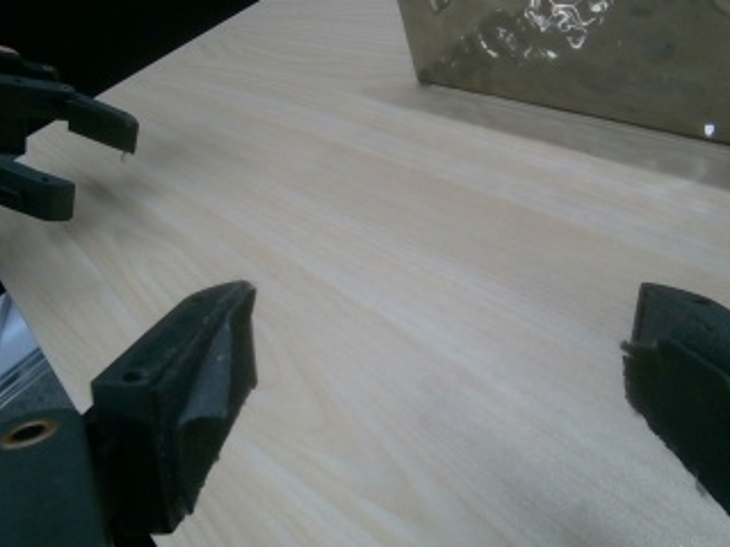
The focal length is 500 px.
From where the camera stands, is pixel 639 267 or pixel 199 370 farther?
pixel 639 267

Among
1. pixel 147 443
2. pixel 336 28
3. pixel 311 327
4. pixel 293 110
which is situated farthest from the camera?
pixel 336 28

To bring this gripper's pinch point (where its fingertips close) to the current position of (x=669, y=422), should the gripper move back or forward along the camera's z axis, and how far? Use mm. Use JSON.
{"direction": "back", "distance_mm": 30}

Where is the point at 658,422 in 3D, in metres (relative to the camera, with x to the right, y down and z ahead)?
(0.052, 0.027, 0.085)

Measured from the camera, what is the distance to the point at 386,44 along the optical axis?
0.381 meters

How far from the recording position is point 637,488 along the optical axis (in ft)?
0.436

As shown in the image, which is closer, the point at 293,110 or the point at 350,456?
the point at 350,456

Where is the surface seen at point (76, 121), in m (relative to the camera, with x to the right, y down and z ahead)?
(-0.175, -0.092, 0.311)

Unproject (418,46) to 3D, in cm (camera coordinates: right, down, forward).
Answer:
(3.3, -13.7, 29.6)

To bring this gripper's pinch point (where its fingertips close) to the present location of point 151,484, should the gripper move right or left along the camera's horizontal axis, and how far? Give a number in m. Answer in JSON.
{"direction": "left", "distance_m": 0.044}

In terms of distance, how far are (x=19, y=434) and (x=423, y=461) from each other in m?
0.119

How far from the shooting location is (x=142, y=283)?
0.264m

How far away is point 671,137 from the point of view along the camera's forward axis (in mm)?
220

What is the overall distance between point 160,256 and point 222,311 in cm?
20.9

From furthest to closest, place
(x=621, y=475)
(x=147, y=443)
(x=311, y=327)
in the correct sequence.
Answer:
(x=311, y=327)
(x=621, y=475)
(x=147, y=443)

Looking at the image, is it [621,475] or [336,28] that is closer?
[621,475]

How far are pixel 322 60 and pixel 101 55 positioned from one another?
749mm

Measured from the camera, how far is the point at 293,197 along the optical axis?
27.8 centimetres

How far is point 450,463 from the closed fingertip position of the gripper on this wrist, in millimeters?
69

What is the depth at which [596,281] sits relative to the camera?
182 mm

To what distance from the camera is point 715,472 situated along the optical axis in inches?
2.81

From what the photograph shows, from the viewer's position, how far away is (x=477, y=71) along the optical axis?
27.6 cm

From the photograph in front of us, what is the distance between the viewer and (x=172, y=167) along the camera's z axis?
0.344 m

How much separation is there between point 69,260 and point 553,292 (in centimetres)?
27.1

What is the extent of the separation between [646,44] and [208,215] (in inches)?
9.22

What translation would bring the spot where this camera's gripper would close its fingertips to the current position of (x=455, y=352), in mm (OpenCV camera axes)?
(18, 22, 69)

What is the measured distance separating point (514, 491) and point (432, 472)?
2.5 cm
